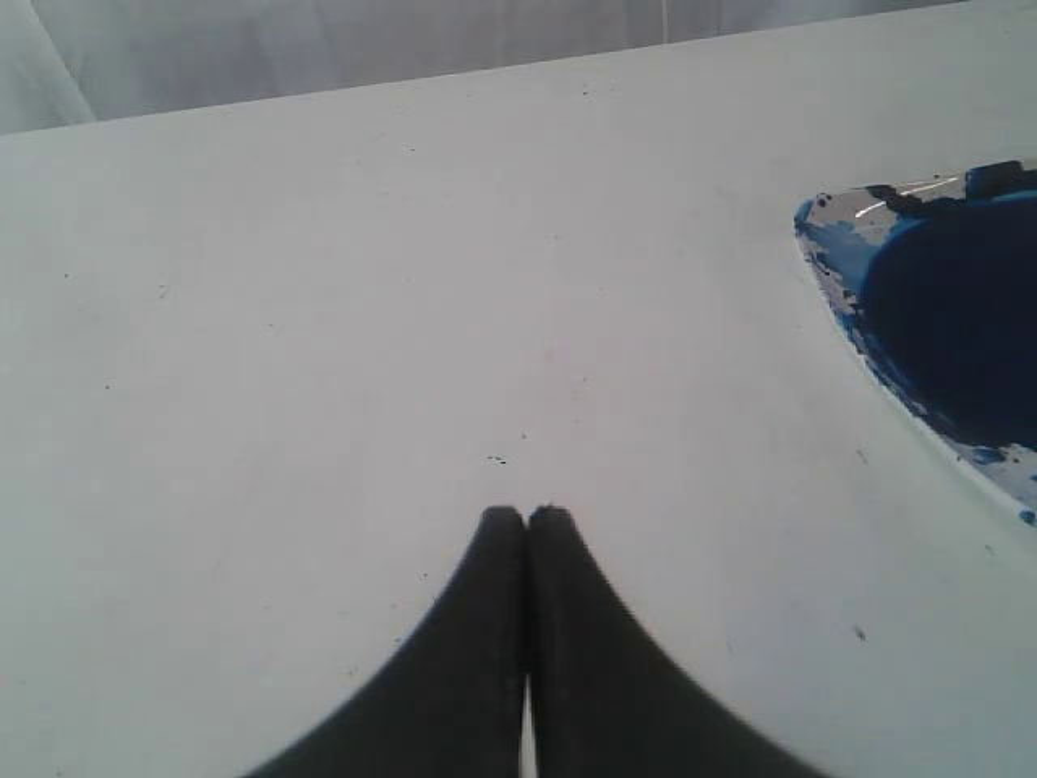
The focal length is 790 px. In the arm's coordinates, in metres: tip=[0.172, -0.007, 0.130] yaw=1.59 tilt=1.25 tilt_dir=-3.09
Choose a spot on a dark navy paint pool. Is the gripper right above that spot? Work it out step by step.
Dark navy paint pool: pixel (964, 316)
Where the gripper would land: below the image
Error right in the image ≈ 0.170 m
Error up in the image ≈ 0.192 m
Image right, in the arm's axes = (cos(yaw), sin(yaw)) = (cos(1.59), sin(1.59)) = (-0.019, 1.000)
Image up, in the arm's axes = (-sin(yaw), cos(yaw)) = (-1.000, -0.019)
Move = error right × image right + error up × image up = 0.170 × (-0.019, 1.000) + 0.192 × (-1.000, -0.019) = (-0.195, 0.166) m
New position = tip + move = (0.172, -0.007) + (-0.195, 0.166) = (-0.023, 0.159) m
Length of the move = √((-0.195)² + 0.166²) = 0.256 m
Lined up (within 0.02 m)? 0.256 ≥ 0.02, so no
